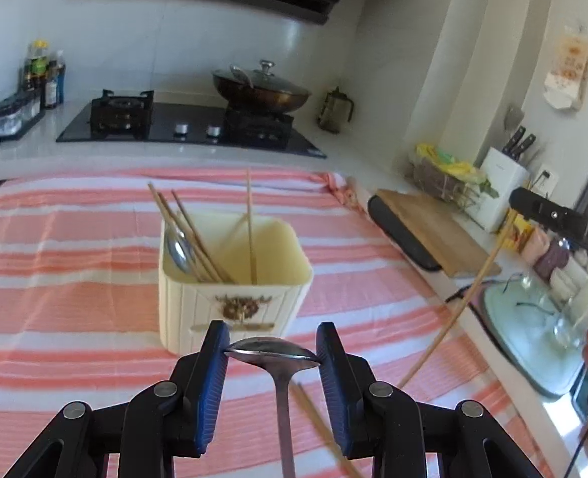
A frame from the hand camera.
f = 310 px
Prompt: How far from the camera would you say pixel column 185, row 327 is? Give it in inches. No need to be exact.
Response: The camera is 12 in from pixel column 185, row 327.

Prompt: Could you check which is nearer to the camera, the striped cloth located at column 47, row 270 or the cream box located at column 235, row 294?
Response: I'd say the cream box.

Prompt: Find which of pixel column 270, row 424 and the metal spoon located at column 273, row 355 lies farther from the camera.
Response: I think pixel column 270, row 424.

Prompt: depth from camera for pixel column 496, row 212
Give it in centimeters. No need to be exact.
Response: Somewhere near 83 cm.

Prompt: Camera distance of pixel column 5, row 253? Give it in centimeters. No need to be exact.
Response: That's 34 cm.

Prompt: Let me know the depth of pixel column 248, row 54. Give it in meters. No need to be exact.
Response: Looks like 1.05 m.

